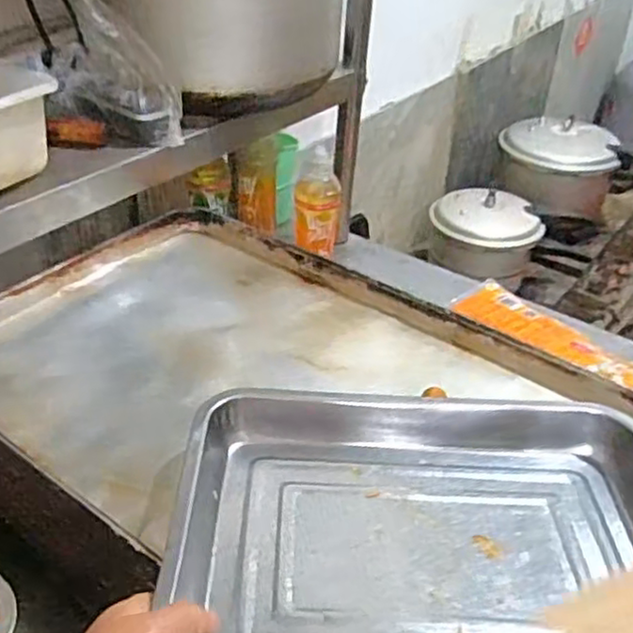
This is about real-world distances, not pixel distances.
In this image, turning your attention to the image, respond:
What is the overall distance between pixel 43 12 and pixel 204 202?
32.8 cm

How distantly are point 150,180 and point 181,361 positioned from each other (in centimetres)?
29.1

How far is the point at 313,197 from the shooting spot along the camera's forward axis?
1024 mm

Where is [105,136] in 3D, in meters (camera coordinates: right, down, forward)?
(-0.244, -0.206, 0.812)

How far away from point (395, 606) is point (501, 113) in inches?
86.50

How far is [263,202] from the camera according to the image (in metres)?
1.194

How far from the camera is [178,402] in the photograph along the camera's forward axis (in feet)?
2.083

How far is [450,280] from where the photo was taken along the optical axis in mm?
1116

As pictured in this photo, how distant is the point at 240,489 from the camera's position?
51.4 cm

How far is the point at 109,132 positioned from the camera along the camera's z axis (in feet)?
2.669

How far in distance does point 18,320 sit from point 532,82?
2234 millimetres

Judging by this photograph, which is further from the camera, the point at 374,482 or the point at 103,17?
the point at 103,17

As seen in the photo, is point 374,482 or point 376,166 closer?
point 374,482

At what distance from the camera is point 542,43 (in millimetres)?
2534

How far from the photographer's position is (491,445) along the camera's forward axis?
569 mm

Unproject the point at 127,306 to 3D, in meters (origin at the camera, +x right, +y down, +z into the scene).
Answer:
(-0.208, -0.011, 0.753)

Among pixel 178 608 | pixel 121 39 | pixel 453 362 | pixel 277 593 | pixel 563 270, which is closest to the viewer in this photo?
pixel 178 608

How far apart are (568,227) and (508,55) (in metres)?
0.618

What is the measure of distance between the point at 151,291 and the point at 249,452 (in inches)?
11.72

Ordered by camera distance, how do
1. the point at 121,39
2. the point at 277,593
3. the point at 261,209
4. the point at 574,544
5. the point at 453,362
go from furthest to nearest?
the point at 261,209 > the point at 121,39 > the point at 453,362 > the point at 574,544 > the point at 277,593

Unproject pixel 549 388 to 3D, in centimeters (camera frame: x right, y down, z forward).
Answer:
(21.7, 6.9, 65.8)

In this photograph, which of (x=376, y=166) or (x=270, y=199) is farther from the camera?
(x=376, y=166)

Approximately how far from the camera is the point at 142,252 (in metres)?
0.836
